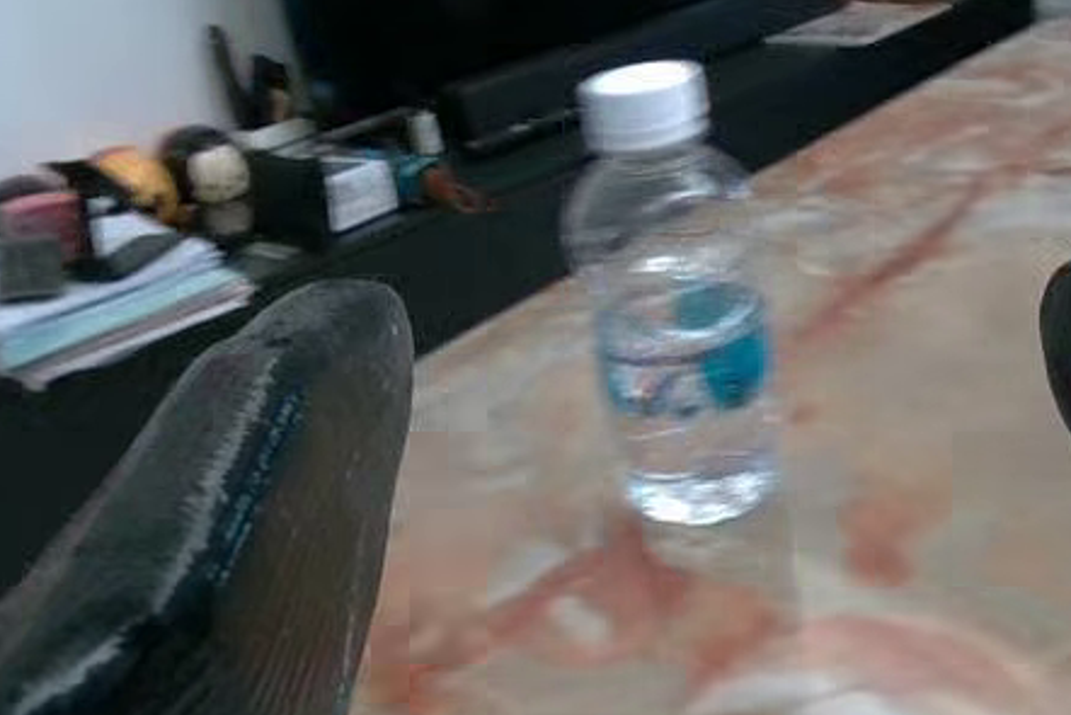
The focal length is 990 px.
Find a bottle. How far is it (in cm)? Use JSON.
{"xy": [655, 229], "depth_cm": 26.5}
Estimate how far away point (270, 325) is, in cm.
7.7
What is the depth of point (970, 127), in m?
0.596
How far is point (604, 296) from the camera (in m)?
0.276
